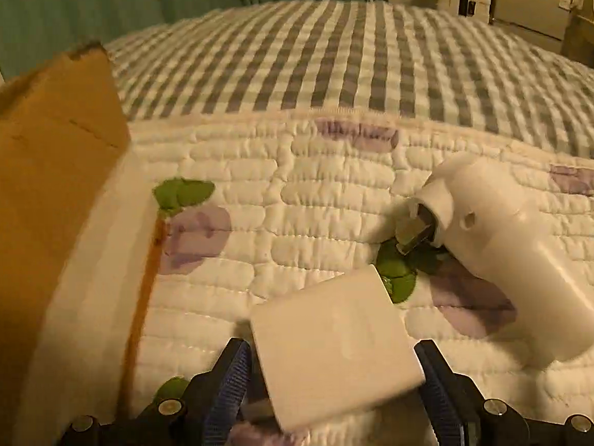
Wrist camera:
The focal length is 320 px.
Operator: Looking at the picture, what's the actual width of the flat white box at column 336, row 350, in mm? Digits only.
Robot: 50
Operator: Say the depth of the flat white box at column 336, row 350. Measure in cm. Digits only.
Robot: 10.0
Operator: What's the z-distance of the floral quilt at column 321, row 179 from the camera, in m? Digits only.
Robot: 0.150
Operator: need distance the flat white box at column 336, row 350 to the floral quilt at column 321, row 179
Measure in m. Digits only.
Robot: 0.085
